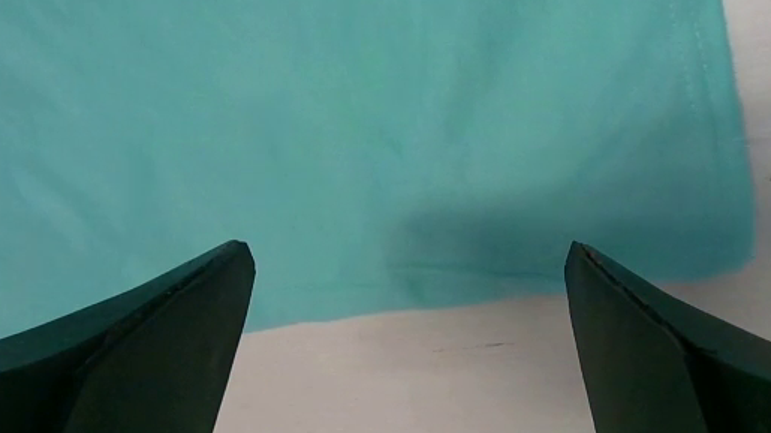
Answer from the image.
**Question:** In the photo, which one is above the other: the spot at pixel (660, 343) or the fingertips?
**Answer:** The fingertips.

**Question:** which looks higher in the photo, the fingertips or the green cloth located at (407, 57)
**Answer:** The green cloth located at (407, 57).

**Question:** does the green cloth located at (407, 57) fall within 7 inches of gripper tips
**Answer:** Yes.

